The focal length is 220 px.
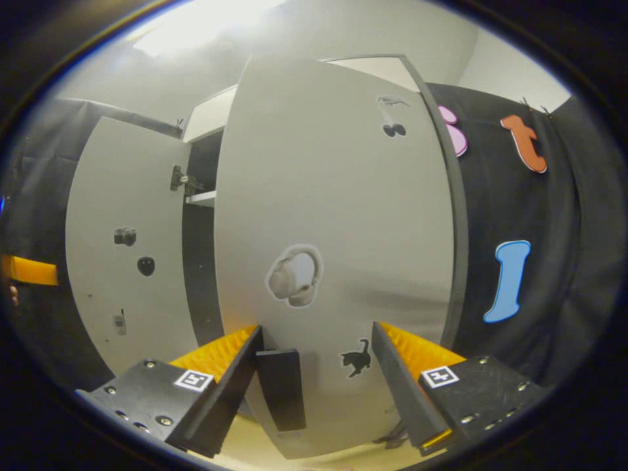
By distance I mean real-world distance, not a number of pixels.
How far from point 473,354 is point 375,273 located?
0.709 m

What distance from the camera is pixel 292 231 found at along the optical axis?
0.156m

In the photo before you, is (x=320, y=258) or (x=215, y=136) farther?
(x=215, y=136)

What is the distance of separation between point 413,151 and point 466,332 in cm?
64.3

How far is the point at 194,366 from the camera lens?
0.259ft

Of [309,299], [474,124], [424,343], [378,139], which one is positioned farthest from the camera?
[474,124]

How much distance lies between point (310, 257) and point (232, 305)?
0.240 feet

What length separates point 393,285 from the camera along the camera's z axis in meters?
0.177

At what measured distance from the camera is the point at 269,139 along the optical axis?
154 mm

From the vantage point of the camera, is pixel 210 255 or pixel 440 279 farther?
pixel 210 255

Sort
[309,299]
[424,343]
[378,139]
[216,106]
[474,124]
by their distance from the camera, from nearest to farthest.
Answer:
[424,343]
[309,299]
[378,139]
[216,106]
[474,124]

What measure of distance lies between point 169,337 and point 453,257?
515mm

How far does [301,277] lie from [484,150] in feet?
2.266

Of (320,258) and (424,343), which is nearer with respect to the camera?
(424,343)

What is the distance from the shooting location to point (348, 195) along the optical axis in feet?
0.554

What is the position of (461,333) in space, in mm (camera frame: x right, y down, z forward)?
(464, 348, 474)

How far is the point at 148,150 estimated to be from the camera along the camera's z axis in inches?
11.29

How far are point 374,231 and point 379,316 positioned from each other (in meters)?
0.087

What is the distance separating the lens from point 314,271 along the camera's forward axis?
6.25 inches

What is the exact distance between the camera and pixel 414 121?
0.207 meters

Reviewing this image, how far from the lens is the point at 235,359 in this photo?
95 mm

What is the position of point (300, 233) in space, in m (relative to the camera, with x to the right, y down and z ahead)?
(-0.010, -0.001, 0.158)

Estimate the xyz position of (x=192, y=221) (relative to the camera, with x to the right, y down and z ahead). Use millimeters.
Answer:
(-278, -38, 425)
